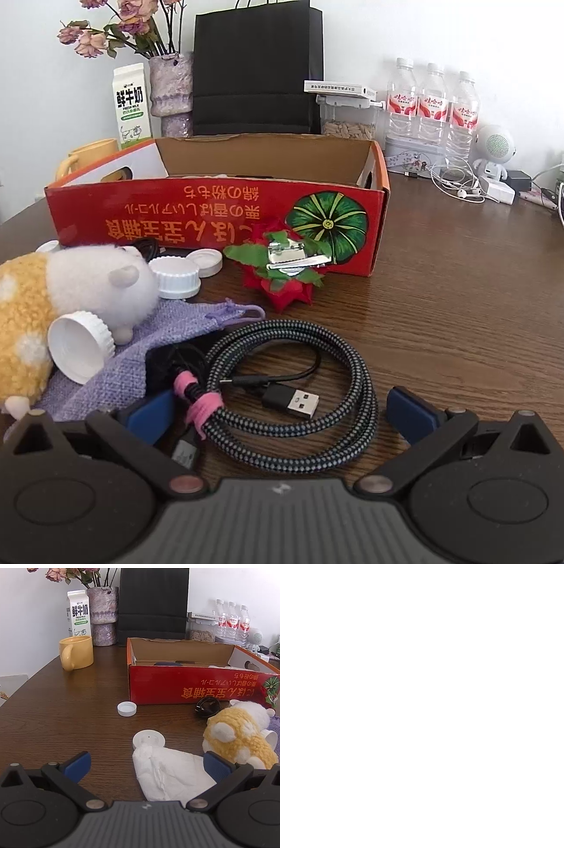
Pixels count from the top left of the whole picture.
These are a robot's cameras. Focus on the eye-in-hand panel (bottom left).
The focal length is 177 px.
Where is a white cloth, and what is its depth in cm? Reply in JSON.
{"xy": [170, 771], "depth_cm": 16.8}
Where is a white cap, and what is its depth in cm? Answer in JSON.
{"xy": [127, 708], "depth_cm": 27.2}
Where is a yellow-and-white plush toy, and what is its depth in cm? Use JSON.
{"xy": [238, 738], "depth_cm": 15.3}
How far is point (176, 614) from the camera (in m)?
0.57
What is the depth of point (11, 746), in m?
0.20
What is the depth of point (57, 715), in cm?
26.9
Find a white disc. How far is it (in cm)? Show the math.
Position in the image: (148, 740)
Endpoints: (132, 740), (163, 737)
Span in pixels = √((163 − 132)² + (740 − 737)²) = 31 px
Real span ≈ 4.0 cm
Depth = focal length × real span / span in pixels = 177 × 4.0 / 31 = 22.8 cm
